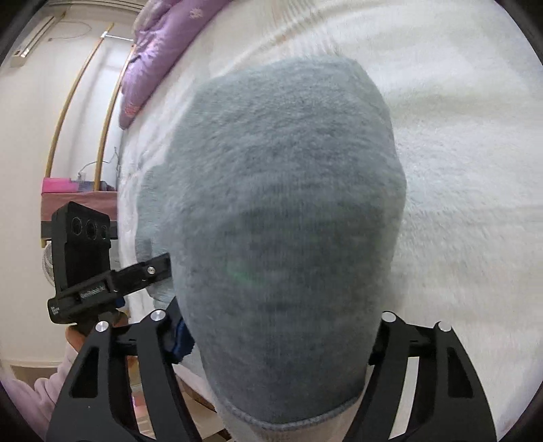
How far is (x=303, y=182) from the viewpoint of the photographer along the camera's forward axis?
0.06m

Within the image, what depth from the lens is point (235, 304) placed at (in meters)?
0.06

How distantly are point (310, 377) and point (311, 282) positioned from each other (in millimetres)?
37

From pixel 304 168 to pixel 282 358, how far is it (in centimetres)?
6.0

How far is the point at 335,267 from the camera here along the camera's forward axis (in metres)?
0.06

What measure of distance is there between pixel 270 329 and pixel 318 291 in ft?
0.06

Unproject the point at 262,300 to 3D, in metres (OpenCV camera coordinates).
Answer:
(-0.001, 0.022, 0.060)

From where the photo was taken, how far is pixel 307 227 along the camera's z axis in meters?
0.06

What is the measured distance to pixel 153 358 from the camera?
0.06 metres

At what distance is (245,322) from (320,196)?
45mm

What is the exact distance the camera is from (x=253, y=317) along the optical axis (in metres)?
0.06

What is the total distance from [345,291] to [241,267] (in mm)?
33

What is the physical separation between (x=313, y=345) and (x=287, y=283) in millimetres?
24

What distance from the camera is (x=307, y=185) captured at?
56mm

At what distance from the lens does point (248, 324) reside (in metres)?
0.06

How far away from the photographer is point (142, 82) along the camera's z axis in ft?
1.63

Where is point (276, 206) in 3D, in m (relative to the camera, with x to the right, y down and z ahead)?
(0.003, -0.005, 0.057)

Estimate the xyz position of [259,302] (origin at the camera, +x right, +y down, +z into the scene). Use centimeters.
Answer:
(-0.2, 2.3, 6.0)
